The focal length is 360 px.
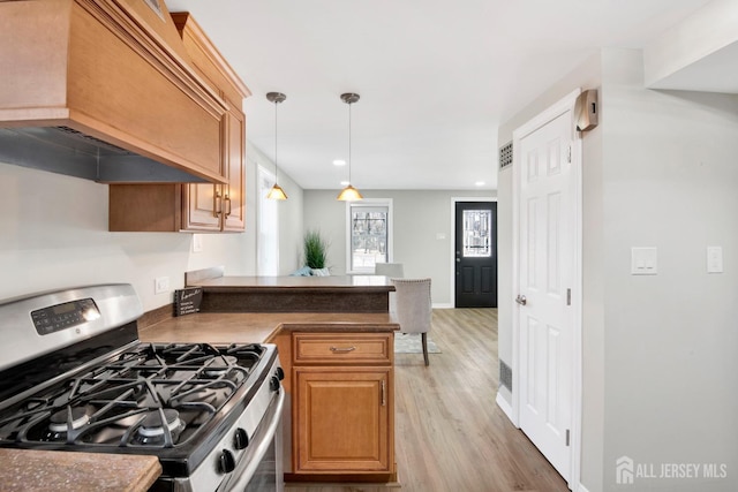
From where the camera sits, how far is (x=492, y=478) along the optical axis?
6.45ft

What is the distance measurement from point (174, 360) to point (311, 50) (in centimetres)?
151

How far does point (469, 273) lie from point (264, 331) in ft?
18.3

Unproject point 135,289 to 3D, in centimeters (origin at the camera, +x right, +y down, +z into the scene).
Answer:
(-107, 20, 163)

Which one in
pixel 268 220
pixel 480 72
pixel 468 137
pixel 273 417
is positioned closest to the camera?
pixel 273 417

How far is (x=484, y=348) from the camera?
4.26 meters

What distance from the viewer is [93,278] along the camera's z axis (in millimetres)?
1394

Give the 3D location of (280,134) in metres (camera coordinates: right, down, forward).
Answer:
(-0.78, -0.98, 3.13)

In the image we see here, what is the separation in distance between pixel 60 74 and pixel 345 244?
19.8 feet

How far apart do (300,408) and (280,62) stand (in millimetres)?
1784

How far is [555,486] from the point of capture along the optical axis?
1.91 meters

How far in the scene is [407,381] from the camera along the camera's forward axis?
326cm

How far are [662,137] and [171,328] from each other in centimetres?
252

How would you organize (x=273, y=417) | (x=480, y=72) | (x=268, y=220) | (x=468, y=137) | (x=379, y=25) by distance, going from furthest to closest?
(x=268, y=220)
(x=468, y=137)
(x=480, y=72)
(x=379, y=25)
(x=273, y=417)

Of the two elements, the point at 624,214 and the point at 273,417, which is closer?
the point at 273,417

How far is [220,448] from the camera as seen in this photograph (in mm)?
796

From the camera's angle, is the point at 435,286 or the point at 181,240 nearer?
the point at 181,240

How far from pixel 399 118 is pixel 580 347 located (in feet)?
6.38

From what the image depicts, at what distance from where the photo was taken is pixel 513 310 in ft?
8.46

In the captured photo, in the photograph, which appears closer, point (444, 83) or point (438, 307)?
point (444, 83)

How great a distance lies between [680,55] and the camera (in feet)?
4.90

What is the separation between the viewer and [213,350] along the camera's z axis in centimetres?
132

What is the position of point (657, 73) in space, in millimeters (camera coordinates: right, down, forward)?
(1305, -781, 1607)
